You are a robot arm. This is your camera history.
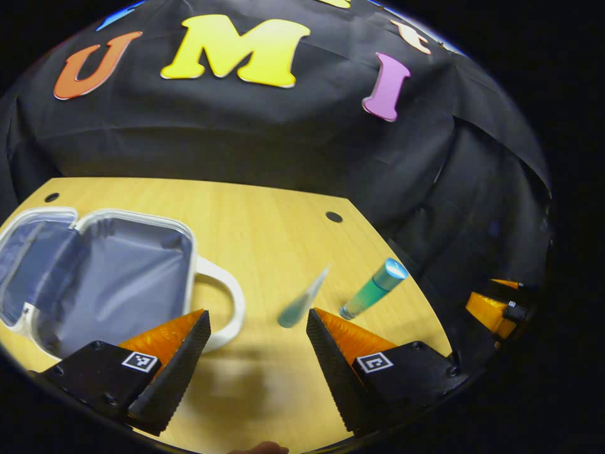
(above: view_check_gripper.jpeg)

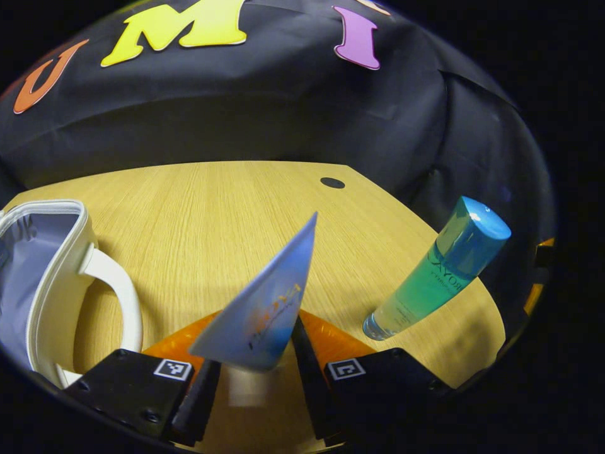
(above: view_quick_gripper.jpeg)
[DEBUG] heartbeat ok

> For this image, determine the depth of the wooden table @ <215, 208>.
approximately 25.7 centimeters
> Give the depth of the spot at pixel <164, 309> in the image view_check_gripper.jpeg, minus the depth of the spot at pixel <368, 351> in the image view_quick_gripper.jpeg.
10.4 centimeters
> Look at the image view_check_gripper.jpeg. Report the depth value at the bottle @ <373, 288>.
approximately 26.1 centimeters
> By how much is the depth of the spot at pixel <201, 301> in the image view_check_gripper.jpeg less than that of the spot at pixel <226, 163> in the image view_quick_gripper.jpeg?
16.1 centimeters
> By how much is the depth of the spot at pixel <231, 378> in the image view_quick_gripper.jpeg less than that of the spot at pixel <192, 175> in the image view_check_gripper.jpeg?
36.1 centimeters
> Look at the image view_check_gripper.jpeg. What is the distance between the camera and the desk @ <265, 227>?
approximately 43.4 centimeters
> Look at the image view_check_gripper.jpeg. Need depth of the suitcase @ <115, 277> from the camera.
approximately 17.6 centimeters
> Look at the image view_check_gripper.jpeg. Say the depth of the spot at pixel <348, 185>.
approximately 66.9 centimeters
